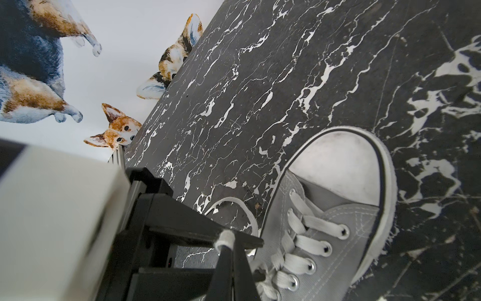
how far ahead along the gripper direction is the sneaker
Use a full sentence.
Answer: Looking down the gripper's axis, the fingertips are behind the sneaker by 31 mm.
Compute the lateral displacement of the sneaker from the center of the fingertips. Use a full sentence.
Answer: With respect to the gripper tips, the lateral displacement of the sneaker is 66 mm to the right.
